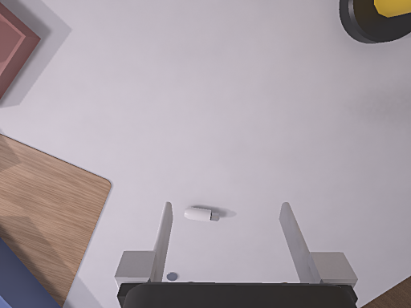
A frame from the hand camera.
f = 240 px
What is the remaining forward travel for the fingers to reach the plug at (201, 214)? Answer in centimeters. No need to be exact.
Around 14 centimeters forward.
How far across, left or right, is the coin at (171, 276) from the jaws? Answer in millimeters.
For the coin at (171, 276): 72 millimeters left.
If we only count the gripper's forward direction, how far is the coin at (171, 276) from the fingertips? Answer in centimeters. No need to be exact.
Approximately 13 centimeters.
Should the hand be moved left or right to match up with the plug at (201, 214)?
I'm going with left.
